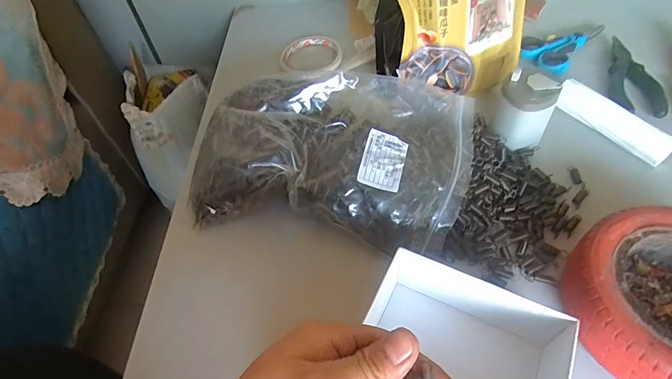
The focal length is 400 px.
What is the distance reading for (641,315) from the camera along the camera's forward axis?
0.292m

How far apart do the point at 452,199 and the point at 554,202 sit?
0.387ft

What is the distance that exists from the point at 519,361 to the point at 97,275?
0.684 metres

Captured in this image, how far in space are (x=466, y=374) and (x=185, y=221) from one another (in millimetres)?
306

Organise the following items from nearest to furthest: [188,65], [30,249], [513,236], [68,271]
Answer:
[513,236] < [30,249] < [68,271] < [188,65]

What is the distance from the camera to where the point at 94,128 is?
2.347ft

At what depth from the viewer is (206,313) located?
382 millimetres

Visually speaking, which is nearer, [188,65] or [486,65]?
[486,65]

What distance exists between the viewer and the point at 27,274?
0.584 meters

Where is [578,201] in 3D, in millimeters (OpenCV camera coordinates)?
(247, 13, 410)

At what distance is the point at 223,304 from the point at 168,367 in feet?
0.226

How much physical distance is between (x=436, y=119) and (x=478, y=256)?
139 mm

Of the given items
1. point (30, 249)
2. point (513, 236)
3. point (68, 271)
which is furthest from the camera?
point (68, 271)

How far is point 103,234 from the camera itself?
71.7cm

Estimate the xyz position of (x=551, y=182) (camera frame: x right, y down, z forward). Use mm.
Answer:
(227, -7, 423)

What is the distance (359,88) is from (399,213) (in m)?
0.137

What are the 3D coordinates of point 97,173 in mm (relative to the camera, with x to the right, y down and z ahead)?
(-417, -28, 705)

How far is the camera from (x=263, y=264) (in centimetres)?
40.7

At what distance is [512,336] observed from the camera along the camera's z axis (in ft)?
1.071

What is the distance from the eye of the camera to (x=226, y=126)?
1.331 feet

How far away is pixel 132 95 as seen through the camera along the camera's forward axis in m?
0.694

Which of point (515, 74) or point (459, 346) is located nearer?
point (459, 346)

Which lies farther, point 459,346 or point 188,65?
point 188,65
